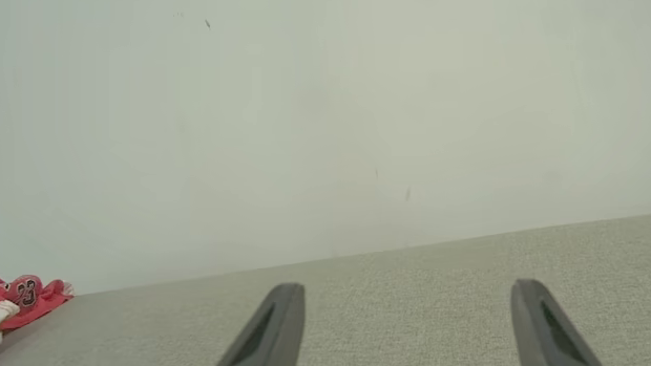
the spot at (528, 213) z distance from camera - 605 millimetres.
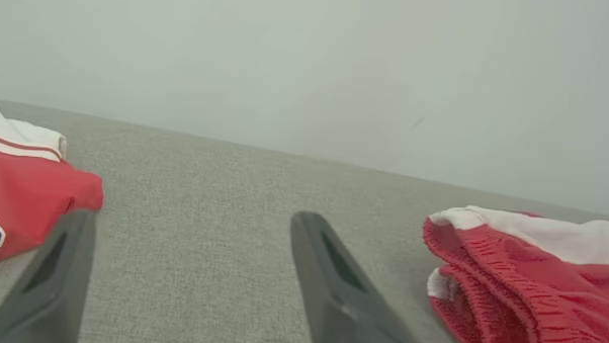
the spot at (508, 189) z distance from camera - 707 millimetres.
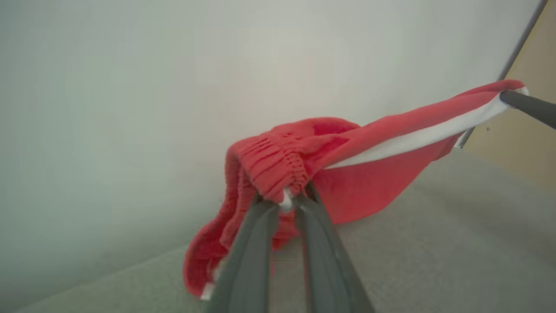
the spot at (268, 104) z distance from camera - 319 millimetres.
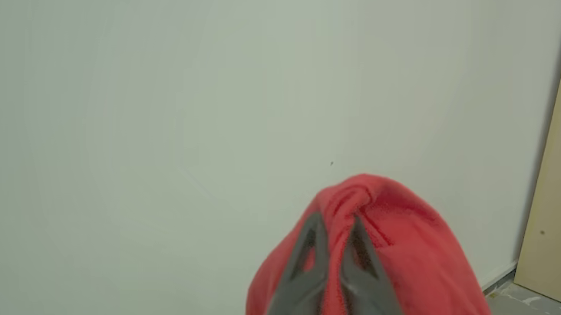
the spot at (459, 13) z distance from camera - 760 millimetres.
